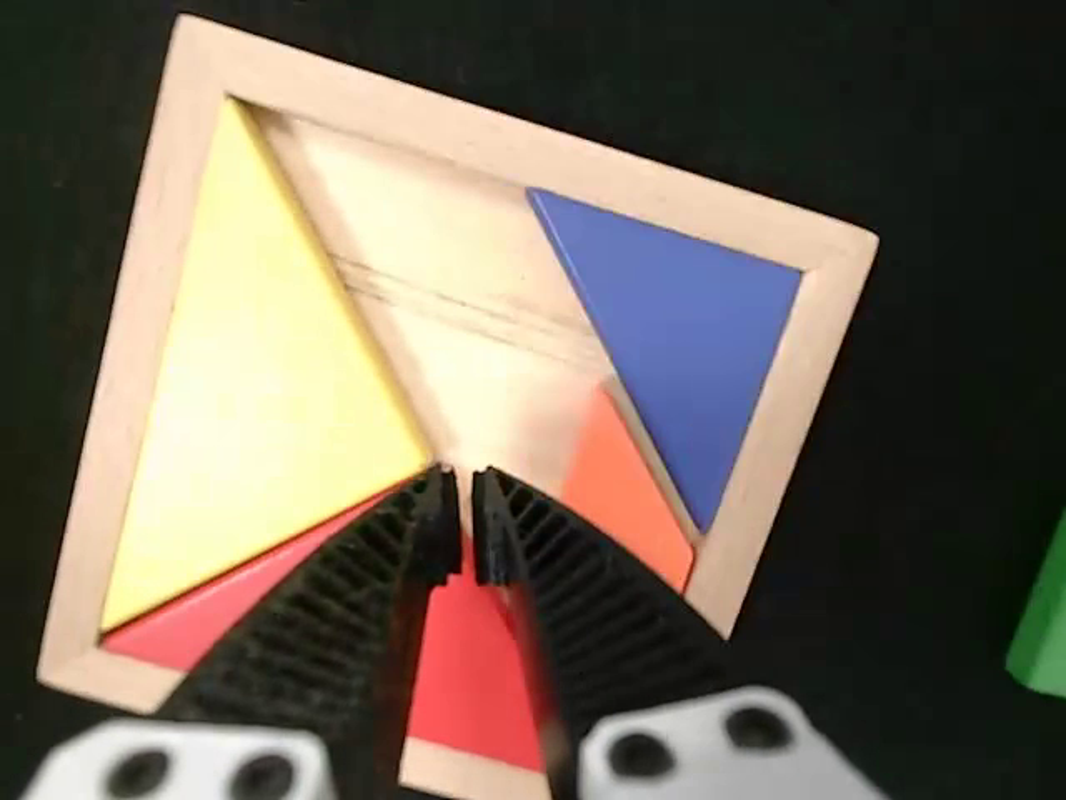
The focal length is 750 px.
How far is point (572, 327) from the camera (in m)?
0.134
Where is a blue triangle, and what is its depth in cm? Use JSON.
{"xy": [687, 312], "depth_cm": 12.8}
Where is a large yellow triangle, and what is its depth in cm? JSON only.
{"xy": [278, 420], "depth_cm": 13.2}
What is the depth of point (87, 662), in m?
0.141
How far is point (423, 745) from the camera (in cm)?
14.2
